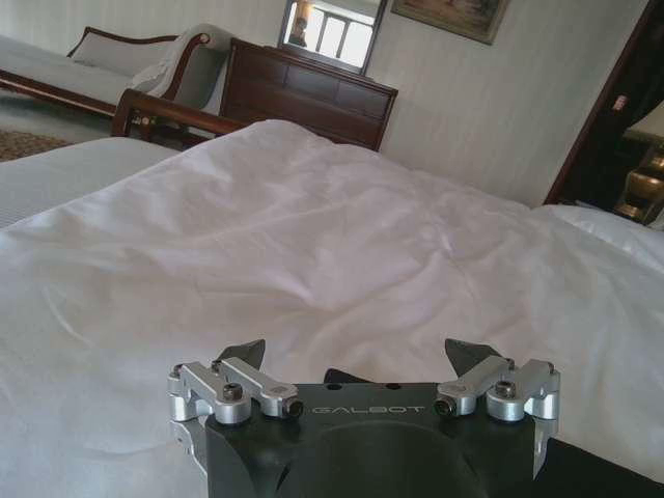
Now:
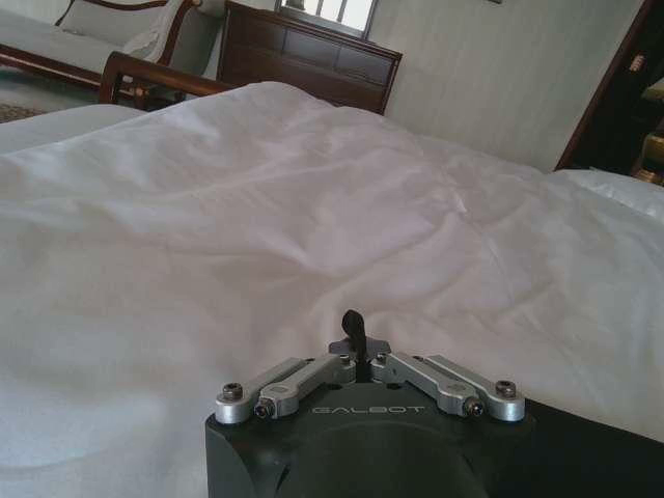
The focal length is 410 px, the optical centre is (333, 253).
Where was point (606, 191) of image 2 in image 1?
[587, 227]
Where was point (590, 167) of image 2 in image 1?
[576, 201]
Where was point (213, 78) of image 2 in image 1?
[217, 110]
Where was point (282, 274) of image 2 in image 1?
[289, 309]
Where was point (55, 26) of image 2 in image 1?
[67, 57]
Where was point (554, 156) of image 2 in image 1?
[544, 188]
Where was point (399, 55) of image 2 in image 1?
[395, 91]
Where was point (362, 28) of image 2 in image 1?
[360, 65]
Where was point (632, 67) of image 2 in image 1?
[615, 107]
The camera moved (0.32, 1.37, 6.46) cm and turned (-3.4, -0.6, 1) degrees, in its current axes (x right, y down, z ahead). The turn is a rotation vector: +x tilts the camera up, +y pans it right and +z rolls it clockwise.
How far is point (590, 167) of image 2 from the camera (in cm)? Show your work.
In image 1: (576, 201)
Lens distortion: small
With the camera's turn undone = (576, 201) rotated by (3.4, 0.6, -1) degrees = (583, 171)
Disparity in x = 583 - 590 = -7 px, too small to triangulate
Depth ~ 322.6 cm
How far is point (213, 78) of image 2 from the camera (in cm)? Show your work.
In image 1: (217, 110)
Lens distortion: small
With the camera's turn undone = (217, 110) rotated by (3.4, 0.6, -1) degrees = (216, 85)
Disparity in y = 85 - 78 = 7 px, too small to triangulate
Depth ~ 294.1 cm
